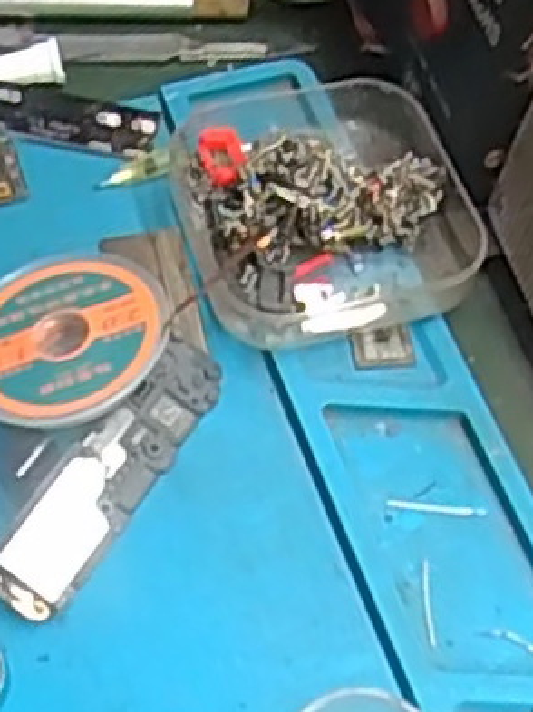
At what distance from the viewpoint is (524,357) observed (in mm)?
272

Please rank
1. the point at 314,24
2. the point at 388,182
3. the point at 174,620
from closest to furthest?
the point at 174,620
the point at 388,182
the point at 314,24

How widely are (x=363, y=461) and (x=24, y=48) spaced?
13.7 centimetres

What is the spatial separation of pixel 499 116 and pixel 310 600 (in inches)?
4.28

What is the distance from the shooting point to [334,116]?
28.5cm

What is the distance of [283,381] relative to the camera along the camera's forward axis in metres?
0.255

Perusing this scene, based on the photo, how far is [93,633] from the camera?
228 millimetres

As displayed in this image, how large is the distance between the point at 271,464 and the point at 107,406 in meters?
0.037

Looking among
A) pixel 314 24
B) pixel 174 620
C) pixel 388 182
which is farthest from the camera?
pixel 314 24

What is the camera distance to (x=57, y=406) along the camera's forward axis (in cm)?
23.7

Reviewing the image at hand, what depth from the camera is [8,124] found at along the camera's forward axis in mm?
284

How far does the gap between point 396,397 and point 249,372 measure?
0.032m

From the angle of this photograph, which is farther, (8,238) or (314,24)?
(314,24)

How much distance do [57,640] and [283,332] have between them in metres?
0.081

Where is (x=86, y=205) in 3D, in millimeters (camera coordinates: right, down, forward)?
(-43, -36, 278)

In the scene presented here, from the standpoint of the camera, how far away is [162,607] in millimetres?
231

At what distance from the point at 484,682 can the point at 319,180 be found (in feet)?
0.358

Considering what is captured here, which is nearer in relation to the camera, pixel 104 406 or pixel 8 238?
pixel 104 406

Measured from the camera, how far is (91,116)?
290mm

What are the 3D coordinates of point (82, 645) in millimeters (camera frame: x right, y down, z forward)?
(-35, 55, 226)

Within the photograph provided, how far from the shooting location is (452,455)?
0.255 m

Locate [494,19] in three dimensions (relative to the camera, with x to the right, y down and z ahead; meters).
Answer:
(0.046, -0.068, 0.239)
